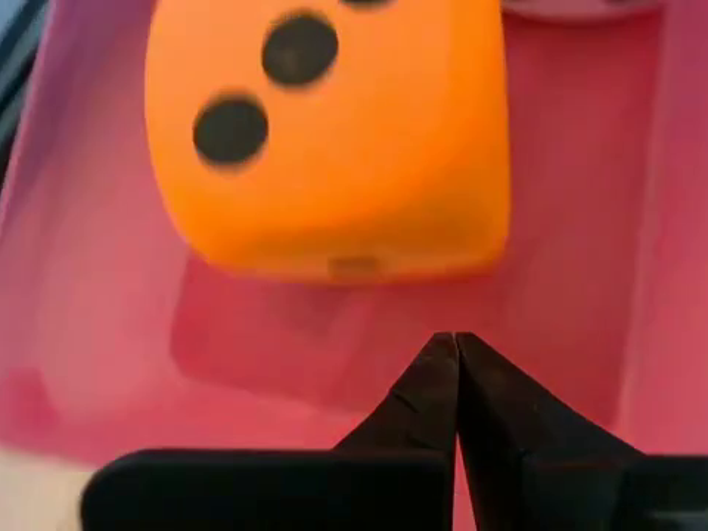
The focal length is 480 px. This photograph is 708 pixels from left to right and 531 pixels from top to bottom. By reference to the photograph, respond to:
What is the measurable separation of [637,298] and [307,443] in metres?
0.13

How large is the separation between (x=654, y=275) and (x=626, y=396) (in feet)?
0.15

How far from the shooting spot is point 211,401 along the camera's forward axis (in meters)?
0.19

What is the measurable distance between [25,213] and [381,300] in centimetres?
16.2

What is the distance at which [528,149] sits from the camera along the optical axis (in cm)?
18.0

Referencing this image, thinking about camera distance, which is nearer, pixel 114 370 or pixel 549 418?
pixel 549 418

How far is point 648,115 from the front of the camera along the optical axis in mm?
170

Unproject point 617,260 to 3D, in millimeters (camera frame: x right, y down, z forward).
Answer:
(98, -2, 168)

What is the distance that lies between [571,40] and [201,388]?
202 millimetres

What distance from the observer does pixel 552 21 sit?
18.2 centimetres

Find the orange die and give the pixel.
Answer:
(332, 133)

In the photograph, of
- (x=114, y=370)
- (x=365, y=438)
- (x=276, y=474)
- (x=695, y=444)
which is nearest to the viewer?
(x=276, y=474)

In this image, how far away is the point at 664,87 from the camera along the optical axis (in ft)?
0.55

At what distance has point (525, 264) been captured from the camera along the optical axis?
177 millimetres

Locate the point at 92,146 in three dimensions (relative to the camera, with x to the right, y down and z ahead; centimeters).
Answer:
(-11.5, -5.3, 22.4)

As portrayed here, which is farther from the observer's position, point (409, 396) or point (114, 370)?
point (114, 370)

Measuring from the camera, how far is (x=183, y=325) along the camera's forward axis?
20.4cm

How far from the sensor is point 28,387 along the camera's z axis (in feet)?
0.71
